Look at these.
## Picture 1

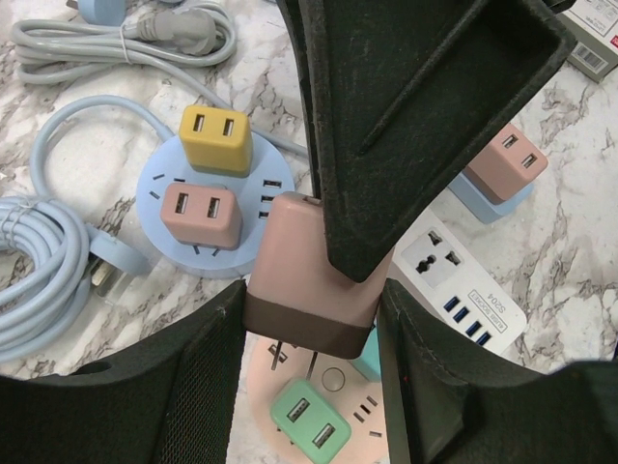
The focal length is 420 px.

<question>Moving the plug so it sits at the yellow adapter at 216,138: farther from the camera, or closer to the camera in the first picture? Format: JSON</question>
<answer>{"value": "farther"}</answer>
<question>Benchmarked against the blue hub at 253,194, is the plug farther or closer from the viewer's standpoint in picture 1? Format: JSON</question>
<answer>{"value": "closer"}</answer>
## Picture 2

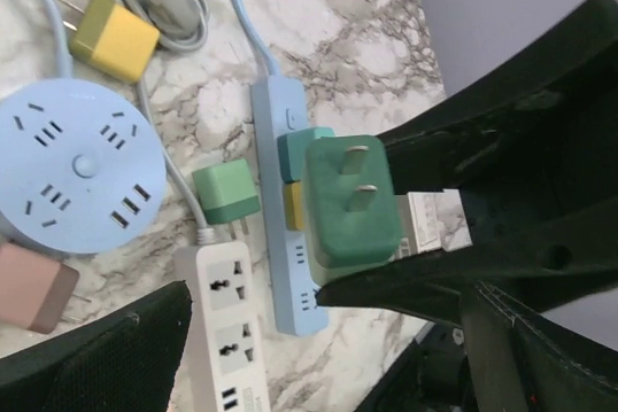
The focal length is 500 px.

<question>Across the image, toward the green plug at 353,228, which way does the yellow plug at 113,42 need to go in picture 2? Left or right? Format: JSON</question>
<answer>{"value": "right"}</answer>
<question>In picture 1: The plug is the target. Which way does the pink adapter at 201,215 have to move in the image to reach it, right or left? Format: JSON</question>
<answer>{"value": "right"}</answer>
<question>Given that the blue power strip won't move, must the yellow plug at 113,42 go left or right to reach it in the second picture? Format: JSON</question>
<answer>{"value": "right"}</answer>
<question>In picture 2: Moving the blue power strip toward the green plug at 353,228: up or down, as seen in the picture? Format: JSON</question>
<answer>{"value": "down"}</answer>
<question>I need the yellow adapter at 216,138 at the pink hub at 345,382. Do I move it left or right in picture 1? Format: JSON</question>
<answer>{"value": "right"}</answer>
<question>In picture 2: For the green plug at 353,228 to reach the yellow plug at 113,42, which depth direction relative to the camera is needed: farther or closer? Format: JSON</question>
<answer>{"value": "farther"}</answer>
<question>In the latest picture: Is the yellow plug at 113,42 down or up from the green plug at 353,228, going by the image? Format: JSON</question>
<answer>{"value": "up"}</answer>
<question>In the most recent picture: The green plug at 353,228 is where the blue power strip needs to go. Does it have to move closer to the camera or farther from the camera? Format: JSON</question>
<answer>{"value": "closer"}</answer>
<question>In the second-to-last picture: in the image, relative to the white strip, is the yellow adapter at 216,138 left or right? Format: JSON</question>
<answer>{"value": "left"}</answer>
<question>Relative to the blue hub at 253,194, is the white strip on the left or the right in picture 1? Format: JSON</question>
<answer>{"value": "right"}</answer>
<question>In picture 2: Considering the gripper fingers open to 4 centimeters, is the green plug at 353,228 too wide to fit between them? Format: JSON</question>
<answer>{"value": false}</answer>
